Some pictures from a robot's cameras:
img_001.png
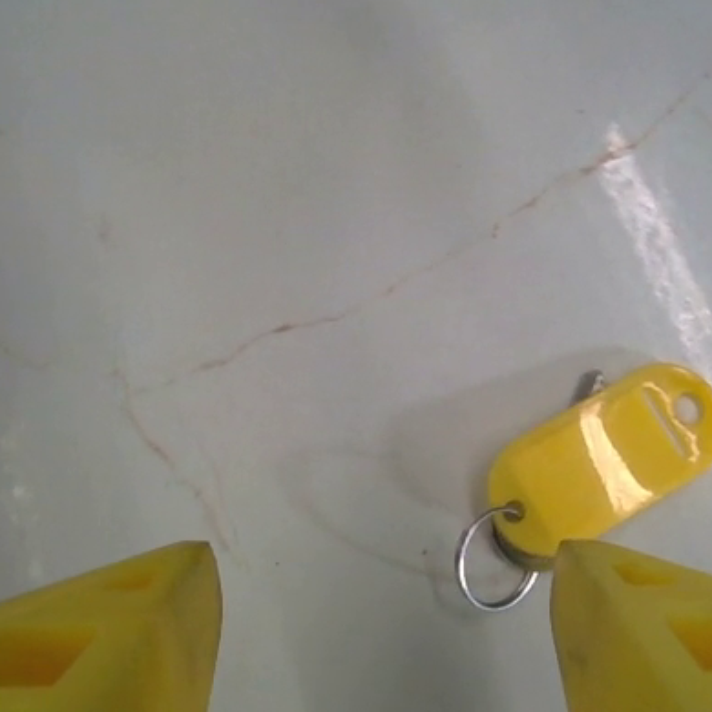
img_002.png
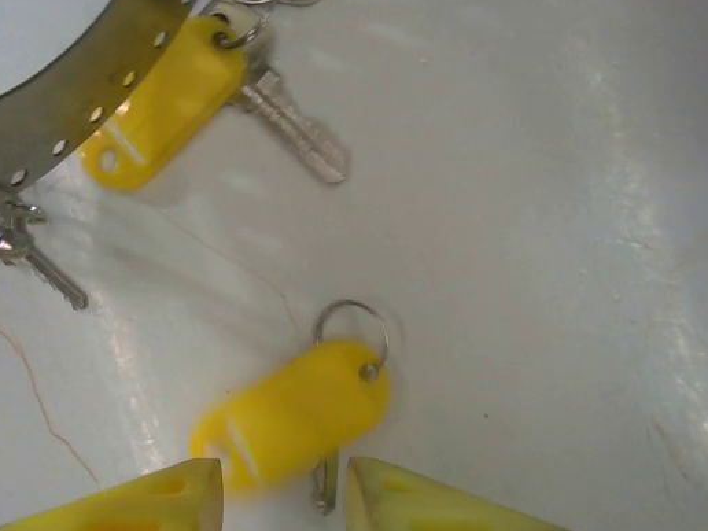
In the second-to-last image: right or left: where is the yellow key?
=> right
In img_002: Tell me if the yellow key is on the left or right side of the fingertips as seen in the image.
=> left
